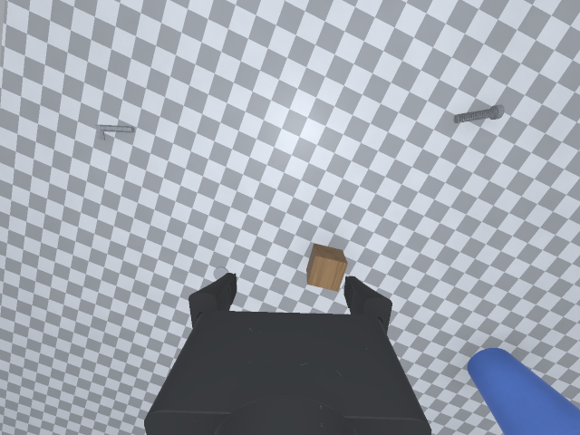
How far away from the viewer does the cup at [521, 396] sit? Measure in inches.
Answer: 9.4
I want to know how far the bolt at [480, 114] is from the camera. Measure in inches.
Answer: 8.5
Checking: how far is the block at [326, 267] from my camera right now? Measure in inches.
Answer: 9.5
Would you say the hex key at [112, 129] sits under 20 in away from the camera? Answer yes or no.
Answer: Yes
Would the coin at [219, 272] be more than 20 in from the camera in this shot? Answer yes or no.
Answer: No
